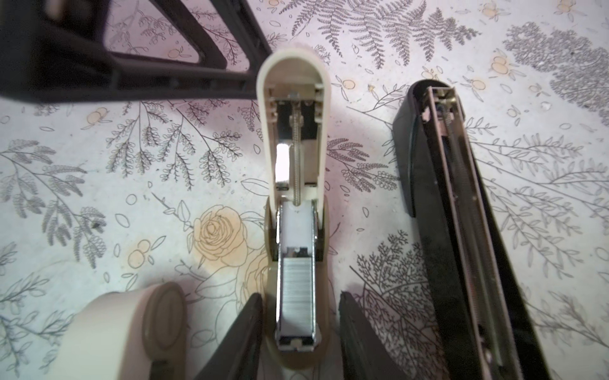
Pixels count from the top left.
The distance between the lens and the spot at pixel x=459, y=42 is 0.162 metres.
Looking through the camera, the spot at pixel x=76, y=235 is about 0.114 metres away.
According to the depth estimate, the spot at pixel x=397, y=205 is 0.116 metres from the camera.
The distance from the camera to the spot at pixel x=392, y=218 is 0.113 metres.
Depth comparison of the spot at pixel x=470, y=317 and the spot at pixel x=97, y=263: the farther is the spot at pixel x=97, y=263.
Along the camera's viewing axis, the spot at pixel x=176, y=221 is 0.115 metres out.
